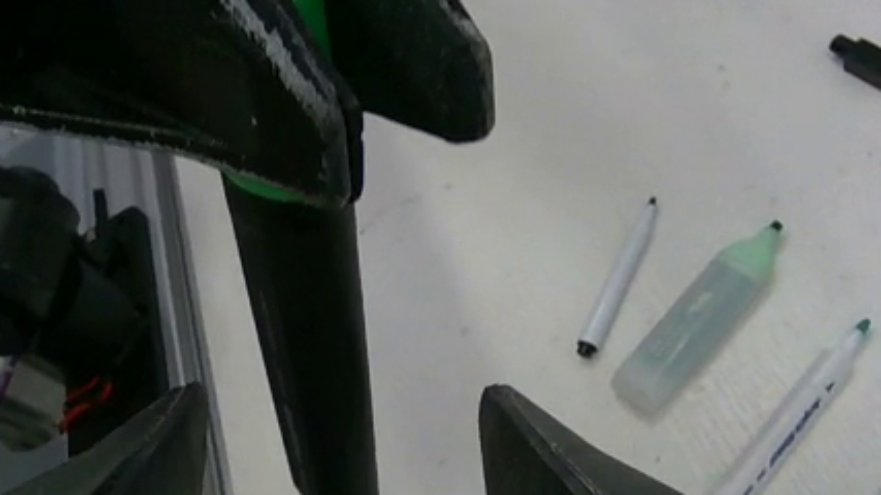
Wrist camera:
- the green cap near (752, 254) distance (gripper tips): 26.9 centimeters.
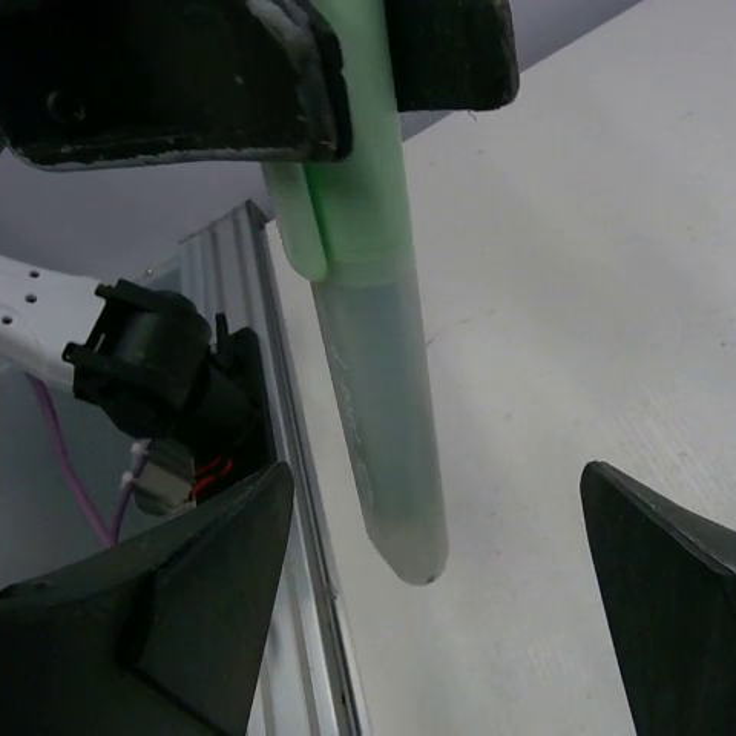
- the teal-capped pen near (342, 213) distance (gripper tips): 7.8 centimeters.
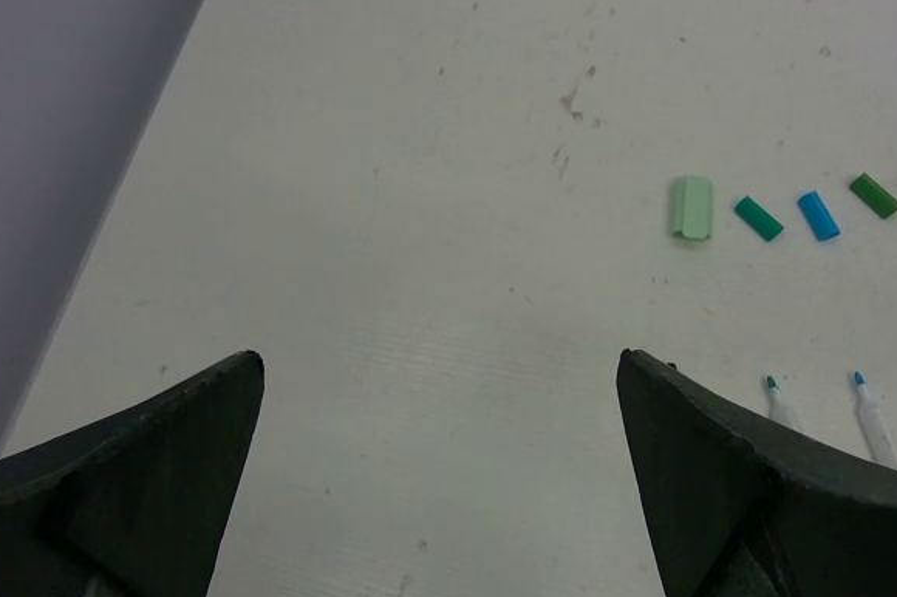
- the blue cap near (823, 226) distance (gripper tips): 31.5 centimeters.
